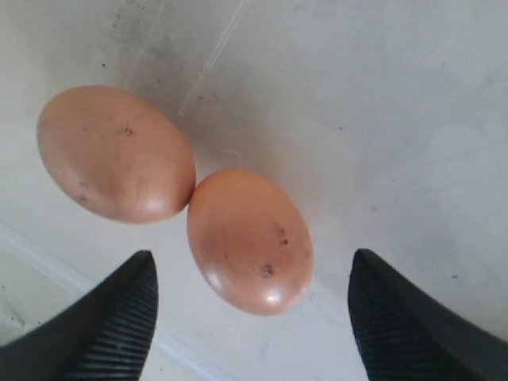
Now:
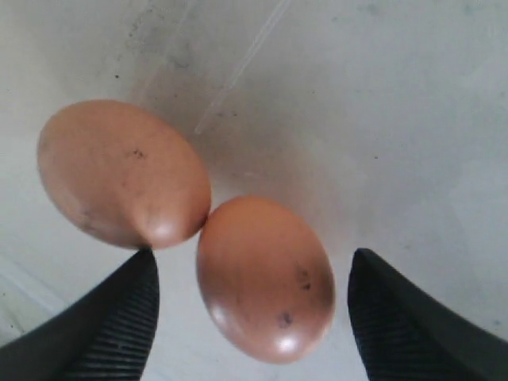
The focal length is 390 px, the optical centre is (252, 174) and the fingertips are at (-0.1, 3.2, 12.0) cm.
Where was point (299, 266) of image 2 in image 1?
[278, 225]
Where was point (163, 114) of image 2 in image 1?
[148, 97]
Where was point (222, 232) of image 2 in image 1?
[208, 202]
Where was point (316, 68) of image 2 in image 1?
[282, 53]
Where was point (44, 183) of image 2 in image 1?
[44, 159]
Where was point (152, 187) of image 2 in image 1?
[141, 161]
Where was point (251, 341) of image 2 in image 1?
[237, 294]
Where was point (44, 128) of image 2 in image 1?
[42, 111]
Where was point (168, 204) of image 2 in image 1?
[157, 177]
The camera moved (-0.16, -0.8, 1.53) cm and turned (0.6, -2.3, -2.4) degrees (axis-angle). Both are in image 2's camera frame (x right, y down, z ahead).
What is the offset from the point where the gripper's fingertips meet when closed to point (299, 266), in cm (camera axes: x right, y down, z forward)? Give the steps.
Match in image 1: (278, 225)
Lens distortion: small
Without the rotation = (278, 225) rotated by (-0.6, 2.3, 2.4) degrees = (292, 231)
Shift in y = 231 - 266 = -35 px
Pixels from centre = 231 - 174 = 57 px
Depth = (focal length * move down - pixels from centre * move ahead) / shift = (390 * (-0.8) - 57 * 1.53) / (-35) = (-312 - 87.21) / (-35) = -399.21 / (-35) = 11.4 cm
Right of the camera = (x - centre x) * depth / focal length = (299 - 252) * 11.4 / 390 = 1.4 cm
Down from the camera = (y - centre y) * depth / focal length = (266 - 174) * 11.4 / 390 = 2.7 cm
Offset = (right, down, depth) - fingertips = (1.4, 2.7, 11.4) - (-0.1, 3.2, 12.0) = (1.5, -0.5, -0.6) cm
Between the fingers? yes
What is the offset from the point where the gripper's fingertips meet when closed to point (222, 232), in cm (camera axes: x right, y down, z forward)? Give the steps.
Match in image 1: (208, 202)
Lens distortion: small
Without the rotation = (208, 202) rotated by (-0.6, 2.3, 2.4) degrees = (223, 204)
Shift in y = 204 - 232 = -28 px
Pixels from centre = 204 - 174 = 30 px
Depth = (focal length * move down - pixels from centre * move ahead) / shift = (390 * (-0.8) - 30 * 1.53) / (-28) = (-312 - 45.9) / (-28) = -357.9 / (-28) = 12.8 cm
Right of the camera = (x - centre x) * depth / focal length = (222 - 252) * 12.8 / 390 = -1.0 cm
Down from the camera = (y - centre y) * depth / focal length = (232 - 174) * 12.8 / 390 = 1.9 cm
Offset = (right, down, depth) - fingertips = (-1.0, 1.9, 12.8) - (-0.1, 3.2, 12.0) = (-0.9, -1.3, 0.8) cm
Between the fingers? maybe
